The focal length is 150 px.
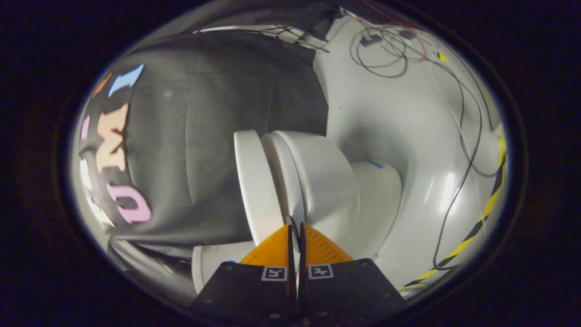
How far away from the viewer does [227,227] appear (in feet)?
2.37

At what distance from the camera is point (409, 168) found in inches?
11.90

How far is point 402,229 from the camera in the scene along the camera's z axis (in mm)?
295

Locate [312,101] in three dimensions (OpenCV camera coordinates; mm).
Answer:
(85, -370, 631)

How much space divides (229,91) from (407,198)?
744 mm

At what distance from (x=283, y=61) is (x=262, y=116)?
37.1 cm

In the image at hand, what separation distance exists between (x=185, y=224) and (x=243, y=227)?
35.7 centimetres

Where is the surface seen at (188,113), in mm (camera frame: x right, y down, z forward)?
(-433, -262, 457)

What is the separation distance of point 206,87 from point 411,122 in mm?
724

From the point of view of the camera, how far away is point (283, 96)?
58.3 cm

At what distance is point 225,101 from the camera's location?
1.635 feet

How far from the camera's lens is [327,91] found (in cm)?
64.3

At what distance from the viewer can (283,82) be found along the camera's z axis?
56.7 centimetres

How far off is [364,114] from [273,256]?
20.88 inches

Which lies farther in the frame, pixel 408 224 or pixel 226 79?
pixel 226 79

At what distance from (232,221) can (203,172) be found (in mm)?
356

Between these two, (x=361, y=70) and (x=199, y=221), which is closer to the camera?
(x=361, y=70)

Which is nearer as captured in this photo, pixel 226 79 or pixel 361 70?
pixel 361 70

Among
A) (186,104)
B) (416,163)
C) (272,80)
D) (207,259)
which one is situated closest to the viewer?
(416,163)

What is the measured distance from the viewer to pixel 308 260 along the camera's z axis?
0.268 feet

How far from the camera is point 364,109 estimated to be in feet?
1.45

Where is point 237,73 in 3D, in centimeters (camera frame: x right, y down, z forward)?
(-24.1, -46.7, 46.9)

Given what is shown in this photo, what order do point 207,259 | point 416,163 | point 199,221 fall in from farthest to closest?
1. point 199,221
2. point 207,259
3. point 416,163
